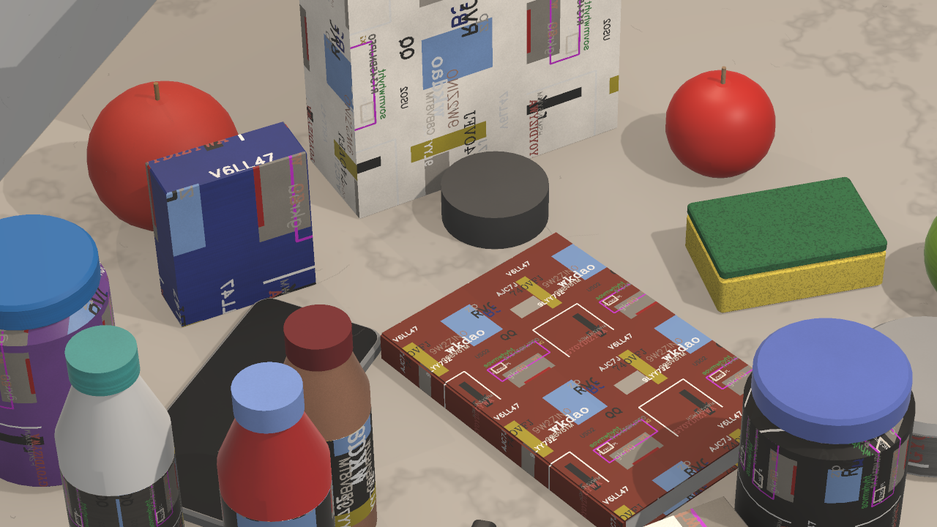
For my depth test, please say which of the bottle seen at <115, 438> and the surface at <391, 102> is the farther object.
the surface at <391, 102>

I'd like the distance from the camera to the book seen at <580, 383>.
~1199 millimetres

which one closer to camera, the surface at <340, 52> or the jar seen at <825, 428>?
the jar seen at <825, 428>

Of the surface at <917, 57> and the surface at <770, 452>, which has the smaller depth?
the surface at <770, 452>

